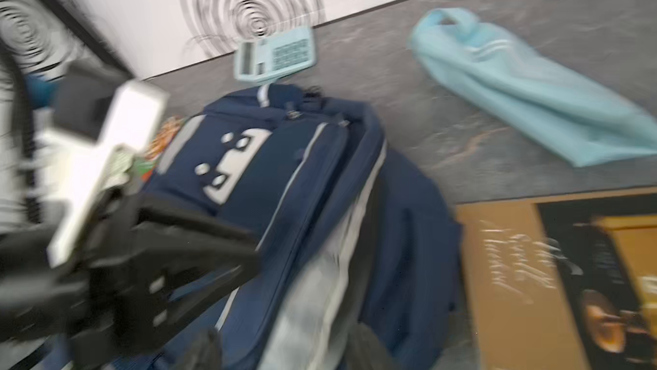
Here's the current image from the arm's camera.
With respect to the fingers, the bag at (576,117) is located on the right.
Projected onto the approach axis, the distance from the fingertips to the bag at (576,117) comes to 20.7 centimeters.
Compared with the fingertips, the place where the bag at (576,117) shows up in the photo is higher.
